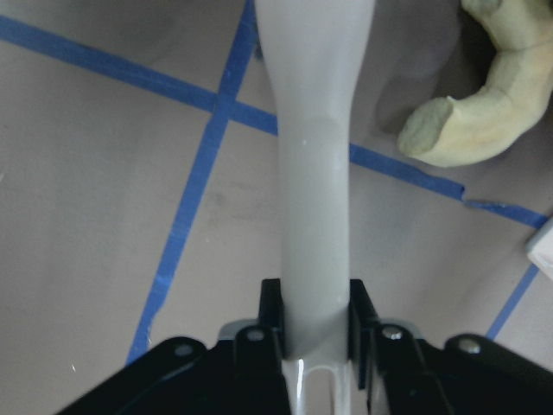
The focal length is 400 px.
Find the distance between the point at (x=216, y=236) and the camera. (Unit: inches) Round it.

Approximately 9 inches

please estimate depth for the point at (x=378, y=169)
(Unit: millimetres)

Approximately 230 millimetres

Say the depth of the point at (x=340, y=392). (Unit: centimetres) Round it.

Approximately 14 centimetres

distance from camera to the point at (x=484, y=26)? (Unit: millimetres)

Approximately 195 millimetres

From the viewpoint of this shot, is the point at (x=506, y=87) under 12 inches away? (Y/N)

Y

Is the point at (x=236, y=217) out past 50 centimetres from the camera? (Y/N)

N

